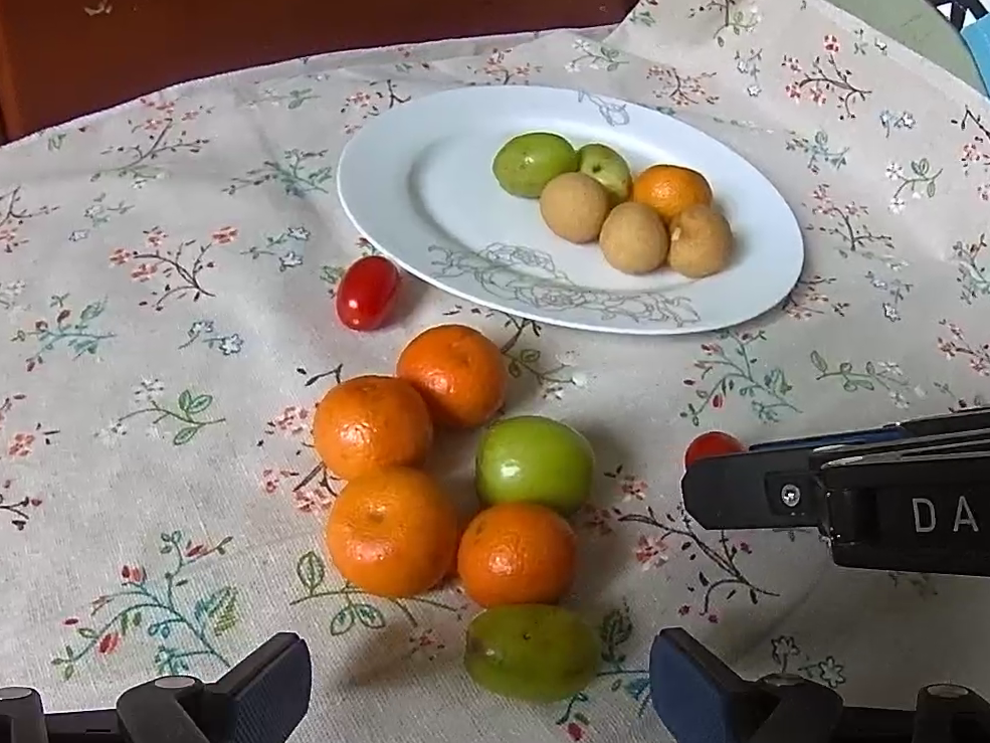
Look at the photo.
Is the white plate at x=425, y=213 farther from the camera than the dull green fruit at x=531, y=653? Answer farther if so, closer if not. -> farther
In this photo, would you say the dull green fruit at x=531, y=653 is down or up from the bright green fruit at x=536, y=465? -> down
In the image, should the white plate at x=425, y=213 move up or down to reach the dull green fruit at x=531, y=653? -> down
